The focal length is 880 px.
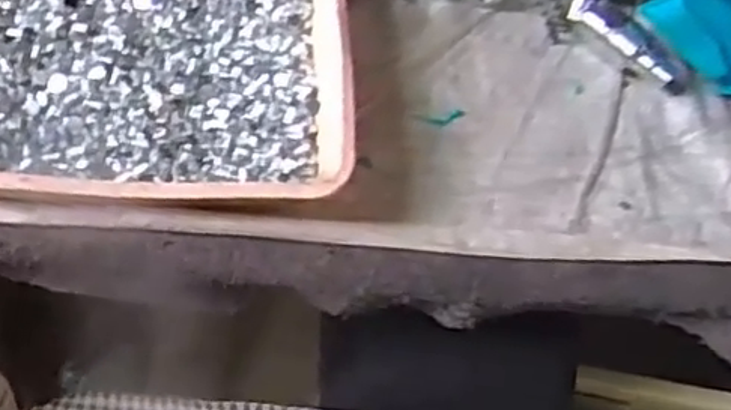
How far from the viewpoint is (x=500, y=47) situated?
0.473 meters

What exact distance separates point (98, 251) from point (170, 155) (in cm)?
5.3

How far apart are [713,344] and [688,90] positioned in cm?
13.3

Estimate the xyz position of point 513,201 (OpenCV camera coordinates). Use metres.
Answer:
(0.067, -0.001, 0.448)

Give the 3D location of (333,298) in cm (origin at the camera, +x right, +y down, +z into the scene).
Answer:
(-1.6, 4.3, 41.2)

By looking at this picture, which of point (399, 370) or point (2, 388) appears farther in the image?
point (399, 370)

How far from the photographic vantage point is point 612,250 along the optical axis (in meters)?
0.455

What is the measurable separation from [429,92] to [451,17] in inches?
1.78

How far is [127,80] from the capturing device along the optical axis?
1.230 feet

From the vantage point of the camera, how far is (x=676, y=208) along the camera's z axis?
1.563 ft

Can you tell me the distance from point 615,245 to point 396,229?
0.109 metres

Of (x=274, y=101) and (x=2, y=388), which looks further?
(x=274, y=101)

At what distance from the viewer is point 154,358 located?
2.842 feet

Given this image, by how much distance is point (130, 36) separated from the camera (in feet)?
1.254

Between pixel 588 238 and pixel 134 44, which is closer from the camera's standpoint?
pixel 134 44

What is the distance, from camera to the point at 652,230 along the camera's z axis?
47.1 centimetres

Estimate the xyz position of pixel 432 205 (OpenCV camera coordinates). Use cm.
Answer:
(2.9, 0.0, 43.3)

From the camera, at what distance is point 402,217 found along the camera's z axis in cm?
42.5

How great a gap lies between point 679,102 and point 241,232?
0.245m

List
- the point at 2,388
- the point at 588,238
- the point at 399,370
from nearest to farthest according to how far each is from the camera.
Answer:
the point at 2,388 < the point at 588,238 < the point at 399,370

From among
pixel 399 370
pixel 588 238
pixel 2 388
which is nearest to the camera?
pixel 2 388

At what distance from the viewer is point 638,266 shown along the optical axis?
1.494 ft

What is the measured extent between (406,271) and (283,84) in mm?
104
